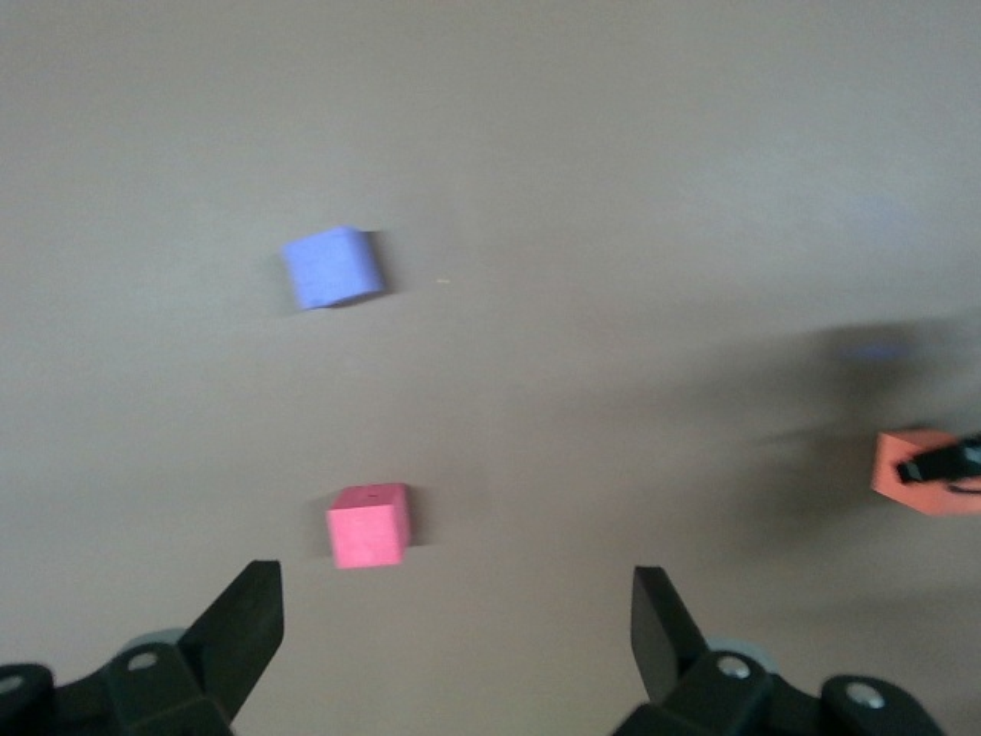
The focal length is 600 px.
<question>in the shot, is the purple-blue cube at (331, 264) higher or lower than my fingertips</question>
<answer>higher</answer>
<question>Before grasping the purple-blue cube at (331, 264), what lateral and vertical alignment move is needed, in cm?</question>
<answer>13.1 centimetres left, 12.6 centimetres up</answer>
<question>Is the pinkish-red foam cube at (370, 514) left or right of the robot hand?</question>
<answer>left</answer>
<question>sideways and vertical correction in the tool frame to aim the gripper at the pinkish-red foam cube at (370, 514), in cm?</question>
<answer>10.6 centimetres left, 10.0 centimetres down</answer>
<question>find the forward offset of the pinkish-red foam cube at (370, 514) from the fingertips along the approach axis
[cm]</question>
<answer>37.6 centimetres</answer>
